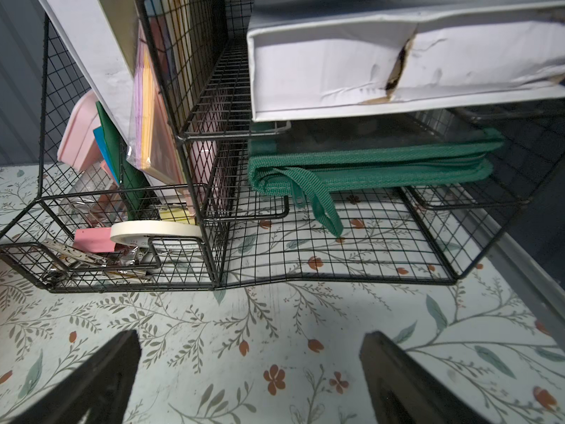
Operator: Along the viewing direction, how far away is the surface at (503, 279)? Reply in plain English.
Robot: Depth: 0.236 m.
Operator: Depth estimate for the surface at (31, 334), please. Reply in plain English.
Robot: Around 0.193 m.
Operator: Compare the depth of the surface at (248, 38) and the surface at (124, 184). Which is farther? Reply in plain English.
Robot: I'd go with the surface at (124, 184).
